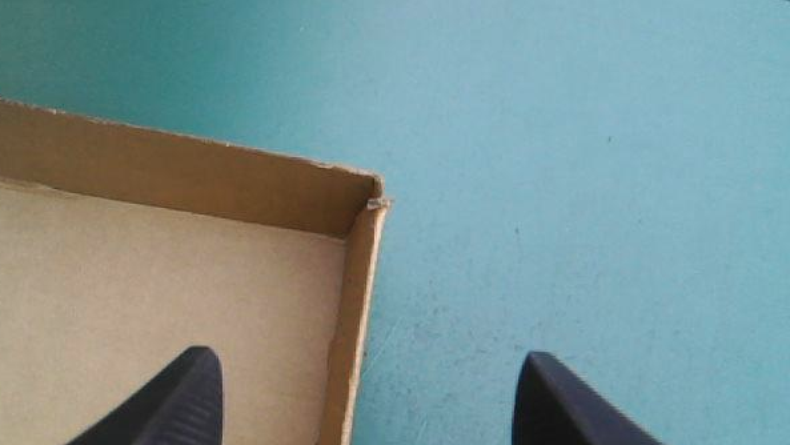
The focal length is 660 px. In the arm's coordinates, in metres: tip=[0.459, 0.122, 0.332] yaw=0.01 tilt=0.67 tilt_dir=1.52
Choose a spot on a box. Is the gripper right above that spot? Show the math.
Box: at (99, 243)
Going straight down, the gripper lands at: (339, 416)
Error right in the image ≈ -0.136 m
Error up in the image ≈ 0.091 m
Image right, in the arm's axes = (cos(yaw), sin(yaw)) = (cos(0.01), sin(0.01)) = (1.000, 0.010)
Image up, in the arm's axes = (-sin(yaw), cos(yaw)) = (-0.010, 1.000)
Move = error right * image right + error up * image up = -0.136 * (1.000, 0.010) + 0.091 * (-0.010, 1.000) = (-0.137, 0.090) m
Target = tip + move = (0.459, 0.122) + (-0.137, 0.090) = (0.322, 0.212) m
Distance to move = sqrt((-0.137)^2 + 0.090^2) = 0.164 m
Lined up (within 0.02 m)? 0.164 >= 0.02, so no
